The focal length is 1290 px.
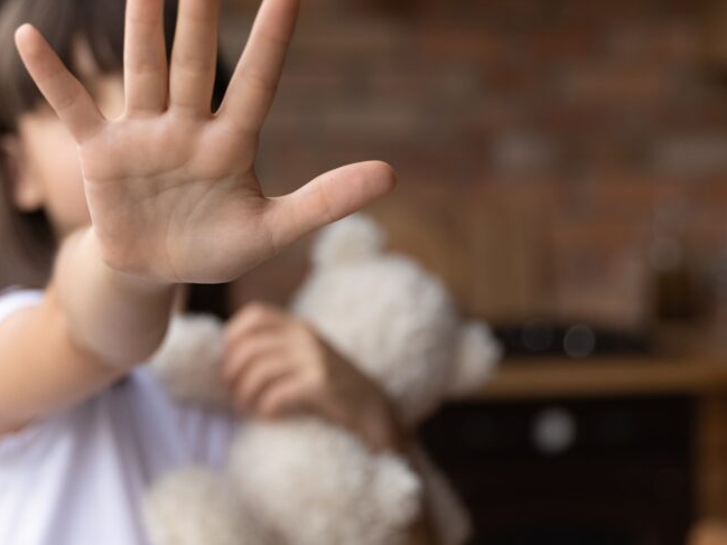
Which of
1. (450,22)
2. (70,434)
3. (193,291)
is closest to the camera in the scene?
(70,434)

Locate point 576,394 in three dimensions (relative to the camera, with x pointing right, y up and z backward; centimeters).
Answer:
(38, -22, -238)

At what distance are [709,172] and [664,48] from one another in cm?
31

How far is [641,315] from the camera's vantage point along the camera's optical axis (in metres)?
3.01

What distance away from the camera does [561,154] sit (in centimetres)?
296

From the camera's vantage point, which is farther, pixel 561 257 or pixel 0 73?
pixel 561 257

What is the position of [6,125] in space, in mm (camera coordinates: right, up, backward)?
(-249, 102, -877)

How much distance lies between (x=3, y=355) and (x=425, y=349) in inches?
11.9

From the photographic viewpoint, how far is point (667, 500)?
2.46 meters

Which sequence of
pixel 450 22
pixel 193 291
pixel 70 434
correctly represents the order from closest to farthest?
pixel 70 434 < pixel 193 291 < pixel 450 22

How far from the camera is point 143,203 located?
1.88 feet

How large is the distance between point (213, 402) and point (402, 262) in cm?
17

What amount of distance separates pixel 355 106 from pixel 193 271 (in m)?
2.26

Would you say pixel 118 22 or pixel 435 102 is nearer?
pixel 118 22

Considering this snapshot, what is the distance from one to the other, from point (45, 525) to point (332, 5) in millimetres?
2105

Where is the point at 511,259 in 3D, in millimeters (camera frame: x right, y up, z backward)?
(328, 31, -2911)

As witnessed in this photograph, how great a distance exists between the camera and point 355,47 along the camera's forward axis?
2795mm

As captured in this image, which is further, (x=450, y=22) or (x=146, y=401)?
(x=450, y=22)

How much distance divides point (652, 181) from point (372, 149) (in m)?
0.68

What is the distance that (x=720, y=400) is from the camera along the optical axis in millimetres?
2488

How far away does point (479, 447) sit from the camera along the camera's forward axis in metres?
2.35

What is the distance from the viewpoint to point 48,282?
953 millimetres

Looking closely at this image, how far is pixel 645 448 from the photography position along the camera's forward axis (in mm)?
2441
